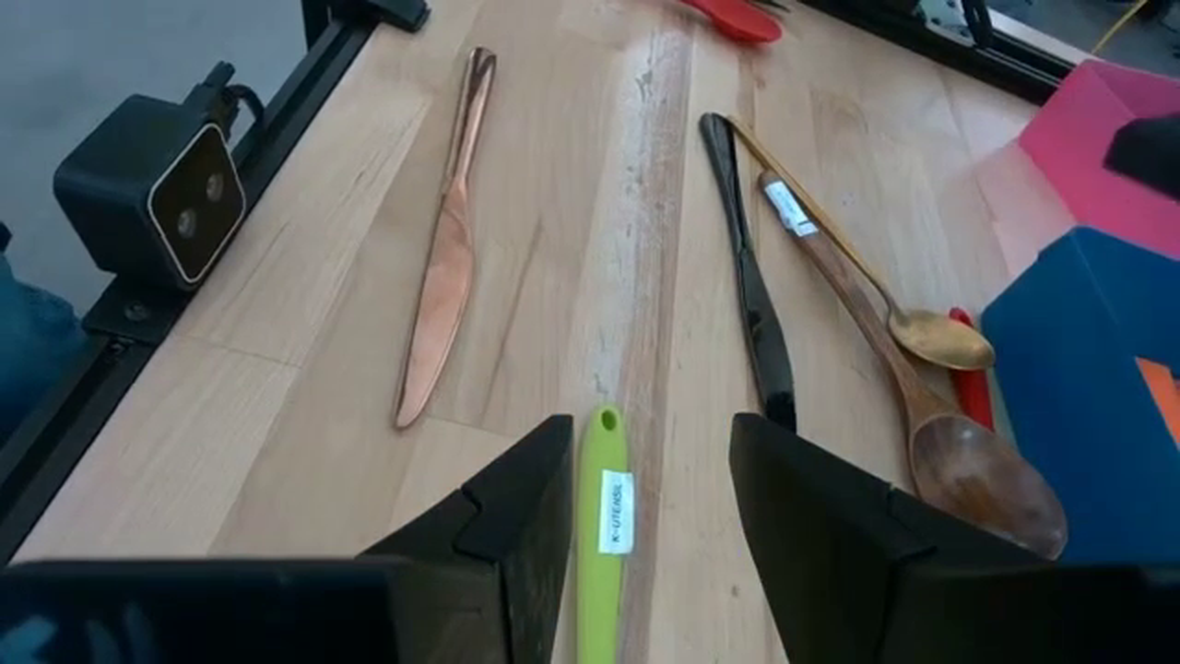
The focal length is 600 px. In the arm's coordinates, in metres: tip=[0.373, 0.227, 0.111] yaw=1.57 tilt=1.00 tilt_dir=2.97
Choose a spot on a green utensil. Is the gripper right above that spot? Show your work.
Green utensil: pixel (605, 535)
Where the gripper would land: (538, 582)
Error right in the picture ≈ 0.020 m
Error up in the picture ≈ 0.014 m
Picture right, in the arm's axes = (cos(yaw), sin(yaw)) = (cos(1.57), sin(1.57)) = (0.001, 1.000)
Picture up, in the arm's axes = (-sin(yaw), cos(yaw)) = (-1.000, 0.001)
Move = error right · picture right + error up · picture up = 0.020 · (0.001, 1.000) + 0.014 · (-1.000, 0.001) = (-0.014, 0.020) m
Target = tip + move = (0.373, 0.227) + (-0.014, 0.020) = (0.359, 0.247) m
Distance to move = √((-0.014)² + 0.020²) = 0.024 m
Lined up (within 0.02 m)? 0.024 ≥ 0.02, so no
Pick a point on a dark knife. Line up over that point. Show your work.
Dark knife: pixel (747, 275)
Where the gripper would land: (538, 582)
Error right in the picture ≈ 0.100 m
Error up in the picture ≈ 0.154 m
Picture right, in the arm's axes = (cos(yaw), sin(yaw)) = (cos(1.57), sin(1.57)) = (0.001, 1.000)
Picture up, in the arm's axes = (-sin(yaw), cos(yaw)) = (-1.000, 0.001)
Move = error right · picture right + error up · picture up = 0.100 · (0.001, 1.000) + 0.154 · (-1.000, 0.001) = (-0.154, 0.100) m
Target = tip + move = (0.373, 0.227) + (-0.154, 0.100) = (0.219, 0.327) m
Distance to move = √((-0.154)² + 0.100²) = 0.184 m
Lined up already (within 0.02 m)? 0.184 ≥ 0.02, so no
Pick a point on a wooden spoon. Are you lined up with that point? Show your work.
Wooden spoon: pixel (959, 452)
Where the gripper would land: (538, 582)
Error right in the picture ≈ 0.184 m
Error up in the picture ≈ 0.062 m
Picture right, in the arm's axes = (cos(yaw), sin(yaw)) = (cos(1.57), sin(1.57)) = (0.001, 1.000)
Picture up, in the arm's axes = (-sin(yaw), cos(yaw)) = (-1.000, 0.001)
Move = error right · picture right + error up · picture up = 0.184 · (0.001, 1.000) + 0.062 · (-1.000, 0.001) = (-0.062, 0.184) m
Target = tip + move = (0.373, 0.227) + (-0.062, 0.184) = (0.311, 0.411) m
Distance to move = √((-0.062)² + 0.184²) = 0.194 m
Lined up (within 0.02 m)? 0.194 ≥ 0.02, so no
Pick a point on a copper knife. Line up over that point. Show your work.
Copper knife: pixel (443, 240)
Where the gripper would land: (538, 582)
Error right in the picture ≈ -0.051 m
Error up in the picture ≈ 0.136 m
Picture right, in the arm's axes = (cos(yaw), sin(yaw)) = (cos(1.57), sin(1.57)) = (0.001, 1.000)
Picture up, in the arm's axes = (-sin(yaw), cos(yaw)) = (-1.000, 0.001)
Move = error right · picture right + error up · picture up = -0.051 · (0.001, 1.000) + 0.136 · (-1.000, 0.001) = (-0.136, -0.051) m
Target = tip + move = (0.373, 0.227) + (-0.136, -0.051) = (0.237, 0.176) m
Distance to move = √((-0.136)² + (-0.051)²) = 0.145 m
Lined up already (within 0.02 m)? 0.145 ≥ 0.02, so no
